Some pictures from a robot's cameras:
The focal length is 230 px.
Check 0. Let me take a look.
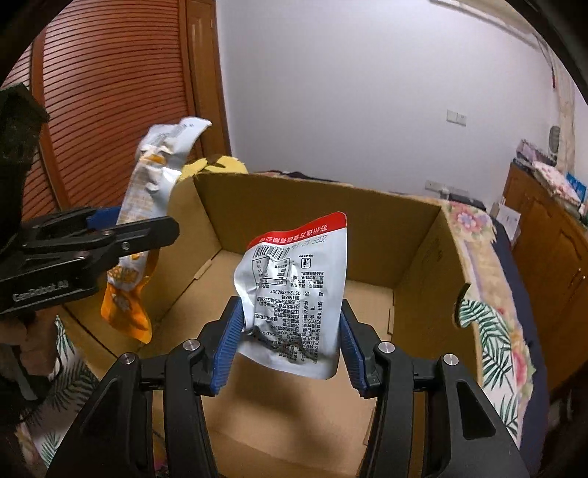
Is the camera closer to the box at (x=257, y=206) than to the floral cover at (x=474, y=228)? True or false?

true

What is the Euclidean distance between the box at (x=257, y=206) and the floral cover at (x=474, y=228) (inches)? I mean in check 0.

about 40.5 in

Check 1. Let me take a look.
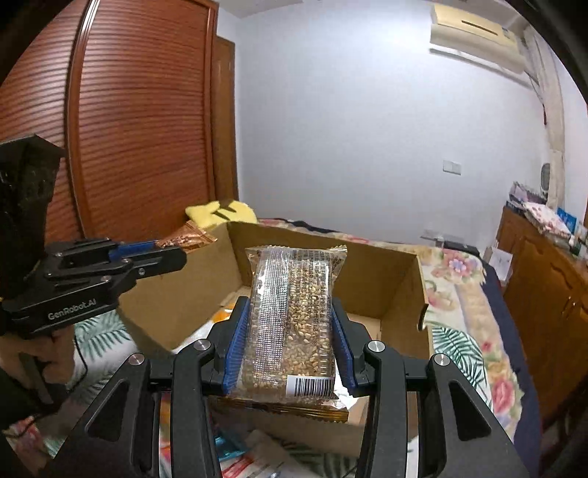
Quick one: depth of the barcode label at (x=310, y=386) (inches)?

about 3.3 in

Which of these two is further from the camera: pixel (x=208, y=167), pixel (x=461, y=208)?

pixel (x=461, y=208)

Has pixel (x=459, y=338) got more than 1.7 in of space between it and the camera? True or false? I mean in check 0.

true

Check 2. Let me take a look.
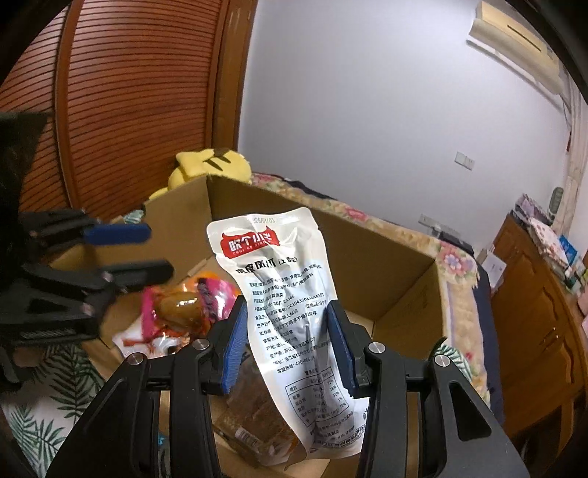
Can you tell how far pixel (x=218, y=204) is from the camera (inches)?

about 11.8 in

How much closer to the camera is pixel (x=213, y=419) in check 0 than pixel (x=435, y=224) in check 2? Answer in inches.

58.5 in

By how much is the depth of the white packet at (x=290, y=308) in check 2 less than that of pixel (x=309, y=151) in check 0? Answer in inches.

66.6 in

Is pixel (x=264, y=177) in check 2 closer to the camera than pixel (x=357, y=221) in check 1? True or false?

true

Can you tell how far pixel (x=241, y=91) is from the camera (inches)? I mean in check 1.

about 70.2 in

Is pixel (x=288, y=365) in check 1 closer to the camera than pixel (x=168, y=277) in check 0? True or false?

true

